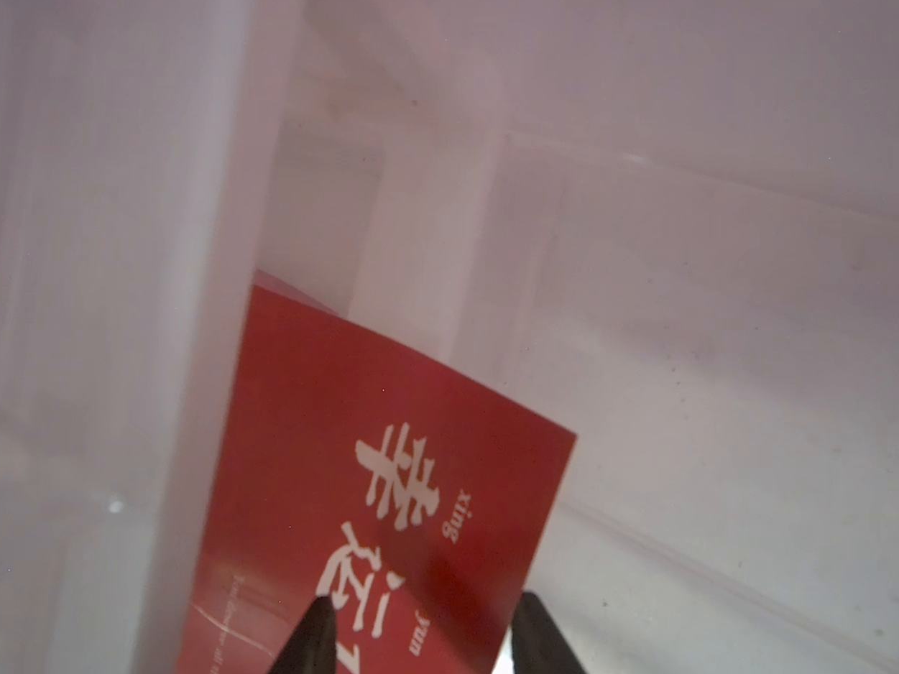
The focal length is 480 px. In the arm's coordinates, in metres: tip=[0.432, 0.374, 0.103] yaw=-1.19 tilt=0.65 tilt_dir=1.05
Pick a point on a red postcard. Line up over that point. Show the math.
Red postcard: at (390, 477)
Where the gripper would land: (449, 599)
Error right in the image ≈ -0.014 m
Error up in the image ≈ 0.023 m
Image right, in the arm's axes = (cos(yaw), sin(yaw)) = (cos(-1.19), sin(-1.19)) = (0.372, -0.928)
Image up, in the arm's axes = (-sin(yaw), cos(yaw)) = (0.928, 0.372)
Move = error right × image right + error up × image up = -0.014 × (0.372, -0.928) + 0.023 × (0.928, 0.372) = (0.016, 0.022) m
Target = tip + move = (0.432, 0.374) + (0.016, 0.022) = (0.448, 0.396) m
Distance to move = √(0.016² + 0.022²) = 0.027 m
Already lined up (within 0.02 m)? 0.027 ≥ 0.02, so no
